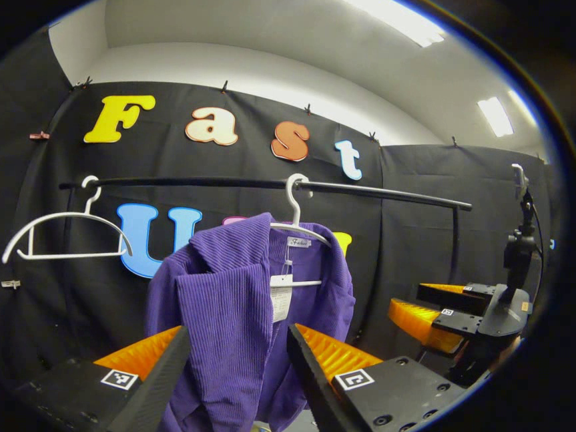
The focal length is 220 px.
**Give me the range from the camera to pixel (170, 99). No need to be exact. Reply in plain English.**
Roughly 79 cm.

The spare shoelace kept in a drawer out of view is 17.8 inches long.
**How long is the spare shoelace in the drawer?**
17.8 inches

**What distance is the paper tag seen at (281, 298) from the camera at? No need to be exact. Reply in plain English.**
30 cm or so.

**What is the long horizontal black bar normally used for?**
Hanging

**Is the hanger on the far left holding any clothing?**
No, it's empty.

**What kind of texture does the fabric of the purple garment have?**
Ribbed

